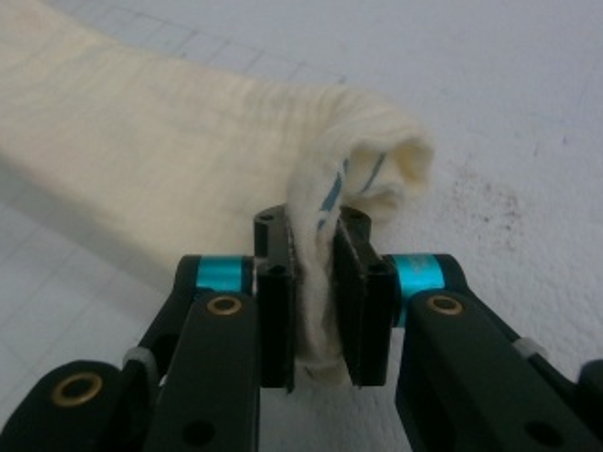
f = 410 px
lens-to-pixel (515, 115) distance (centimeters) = 14
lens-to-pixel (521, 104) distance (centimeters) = 14
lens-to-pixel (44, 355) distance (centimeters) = 11
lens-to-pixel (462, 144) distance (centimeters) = 14
